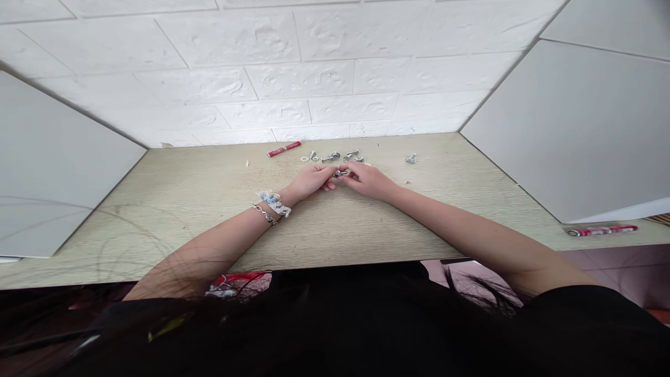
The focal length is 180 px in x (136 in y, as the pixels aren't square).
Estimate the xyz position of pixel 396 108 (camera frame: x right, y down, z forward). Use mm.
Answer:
(145, -251, 428)

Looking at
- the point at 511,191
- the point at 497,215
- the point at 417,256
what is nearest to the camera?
the point at 417,256

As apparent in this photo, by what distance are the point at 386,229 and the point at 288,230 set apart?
0.557ft

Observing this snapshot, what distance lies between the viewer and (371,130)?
48.2cm

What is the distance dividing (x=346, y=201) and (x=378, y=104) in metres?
0.31

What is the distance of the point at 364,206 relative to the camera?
0.33m

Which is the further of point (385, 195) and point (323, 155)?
point (323, 155)

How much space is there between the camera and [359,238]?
29.1cm

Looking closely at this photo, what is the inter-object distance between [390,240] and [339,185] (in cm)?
16.4

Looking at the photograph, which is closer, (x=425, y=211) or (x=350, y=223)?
(x=425, y=211)

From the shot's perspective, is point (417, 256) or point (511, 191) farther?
point (511, 191)

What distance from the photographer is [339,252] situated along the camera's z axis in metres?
0.27

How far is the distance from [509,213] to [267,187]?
0.47m

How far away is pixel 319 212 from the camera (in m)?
0.33

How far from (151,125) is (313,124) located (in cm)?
39.5

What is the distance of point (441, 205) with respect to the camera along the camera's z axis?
278 millimetres

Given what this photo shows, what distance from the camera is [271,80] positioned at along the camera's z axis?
0.34 meters

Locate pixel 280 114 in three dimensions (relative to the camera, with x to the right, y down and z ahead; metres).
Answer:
(-0.129, -0.228, 0.413)

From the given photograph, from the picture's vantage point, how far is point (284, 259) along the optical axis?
266 millimetres

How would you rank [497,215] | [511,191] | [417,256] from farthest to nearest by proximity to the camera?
[511,191], [497,215], [417,256]

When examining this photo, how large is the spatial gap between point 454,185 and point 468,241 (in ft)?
0.59

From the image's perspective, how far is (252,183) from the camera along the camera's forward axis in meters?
0.38

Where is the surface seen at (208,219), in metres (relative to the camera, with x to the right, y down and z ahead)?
(-0.237, 0.077, 0.321)
